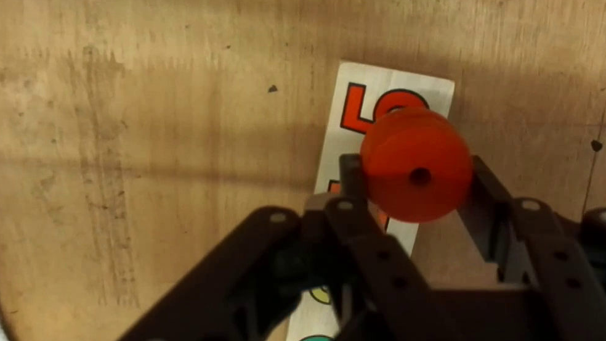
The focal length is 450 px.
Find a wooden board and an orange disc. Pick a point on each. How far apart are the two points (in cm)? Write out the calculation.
Wooden board: pixel (375, 90), depth ≈ 21.3 cm
Orange disc: pixel (416, 161), depth ≈ 14.7 cm
Difference across the image ≈ 2.9 cm
Depth difference = 21.3 - 14.7 = 6.6 cm
Straight-line distance = √(difference across the image² + depth difference²) = √(2.9² + 6.6²) = 7.2 cm
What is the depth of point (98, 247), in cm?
23.1
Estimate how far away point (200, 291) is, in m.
0.09
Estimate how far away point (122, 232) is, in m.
0.23
